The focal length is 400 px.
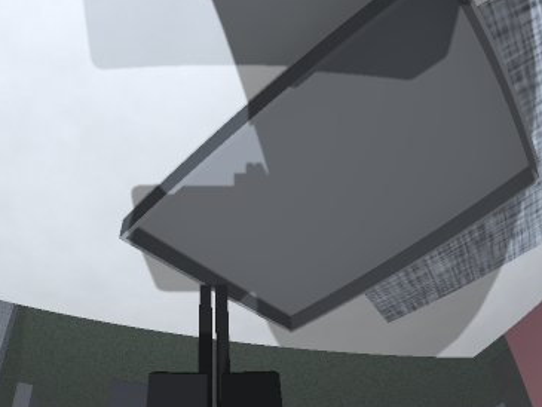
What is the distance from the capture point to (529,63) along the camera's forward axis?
21.8 centimetres

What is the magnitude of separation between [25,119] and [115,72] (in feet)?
0.216

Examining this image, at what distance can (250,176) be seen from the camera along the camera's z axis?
0.251 m

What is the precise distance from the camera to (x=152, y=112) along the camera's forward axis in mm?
216

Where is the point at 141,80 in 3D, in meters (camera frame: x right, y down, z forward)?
(-0.069, -0.068, 0.203)

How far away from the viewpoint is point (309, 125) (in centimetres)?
23.2

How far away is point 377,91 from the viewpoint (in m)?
0.222

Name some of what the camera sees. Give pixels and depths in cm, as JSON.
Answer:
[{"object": "tray", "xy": [349, 159], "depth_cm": 25.2}]

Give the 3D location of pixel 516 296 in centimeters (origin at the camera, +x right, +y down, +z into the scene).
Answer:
(30.0, 10.5, 41.3)

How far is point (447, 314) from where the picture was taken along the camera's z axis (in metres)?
0.411

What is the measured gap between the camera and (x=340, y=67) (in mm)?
210

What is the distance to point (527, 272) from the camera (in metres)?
0.382
